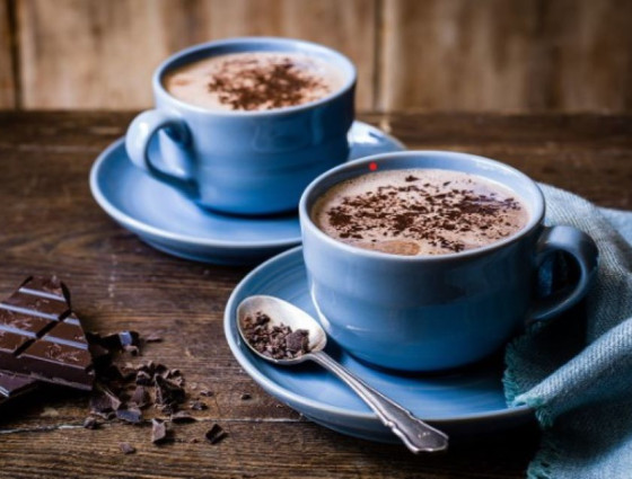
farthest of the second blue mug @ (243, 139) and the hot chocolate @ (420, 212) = second blue mug
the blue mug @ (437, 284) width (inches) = 3.4
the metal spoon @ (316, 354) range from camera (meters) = 0.581
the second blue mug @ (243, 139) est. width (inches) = 4.3
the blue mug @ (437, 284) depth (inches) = 21.7
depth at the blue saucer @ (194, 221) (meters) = 0.721
